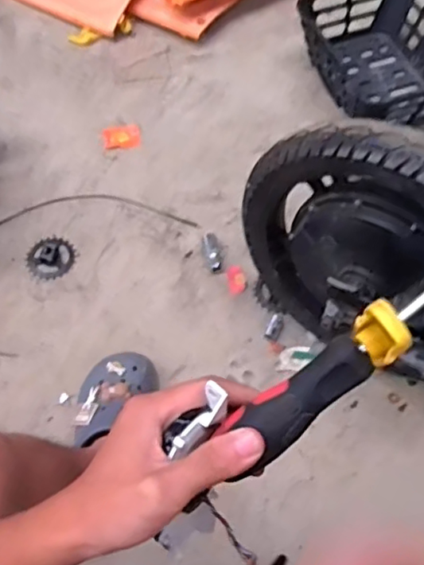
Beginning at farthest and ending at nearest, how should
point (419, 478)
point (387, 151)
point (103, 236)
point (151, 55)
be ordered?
point (151, 55), point (103, 236), point (419, 478), point (387, 151)

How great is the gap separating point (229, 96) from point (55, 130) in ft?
1.16

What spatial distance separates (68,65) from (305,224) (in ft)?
2.38

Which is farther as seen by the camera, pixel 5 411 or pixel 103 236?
pixel 103 236

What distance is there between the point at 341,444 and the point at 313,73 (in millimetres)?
759

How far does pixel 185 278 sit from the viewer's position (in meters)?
0.98

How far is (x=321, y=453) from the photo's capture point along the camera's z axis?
0.82m

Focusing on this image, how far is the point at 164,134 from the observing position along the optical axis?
1149 mm

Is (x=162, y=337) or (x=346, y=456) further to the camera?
(x=162, y=337)

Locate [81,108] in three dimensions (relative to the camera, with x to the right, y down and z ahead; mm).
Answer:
(-259, -342, 1164)

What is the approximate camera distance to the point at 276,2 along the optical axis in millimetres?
1353

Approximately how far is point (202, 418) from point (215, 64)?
1.06 metres

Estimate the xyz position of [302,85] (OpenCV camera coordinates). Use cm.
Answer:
(17.9, -39.0, 120.8)

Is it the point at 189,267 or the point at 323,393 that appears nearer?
the point at 323,393

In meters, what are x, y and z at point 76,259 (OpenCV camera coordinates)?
(-0.234, -0.040, 0.997)

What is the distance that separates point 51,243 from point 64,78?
396mm

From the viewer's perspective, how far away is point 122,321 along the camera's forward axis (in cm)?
93.7

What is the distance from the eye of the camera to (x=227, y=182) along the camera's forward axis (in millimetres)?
1094

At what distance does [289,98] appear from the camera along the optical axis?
118.8 centimetres

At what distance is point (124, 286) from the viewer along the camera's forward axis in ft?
3.19

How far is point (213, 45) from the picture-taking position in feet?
4.15

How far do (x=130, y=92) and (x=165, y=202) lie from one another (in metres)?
0.29

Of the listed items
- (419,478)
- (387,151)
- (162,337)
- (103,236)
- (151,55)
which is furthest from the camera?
(151,55)
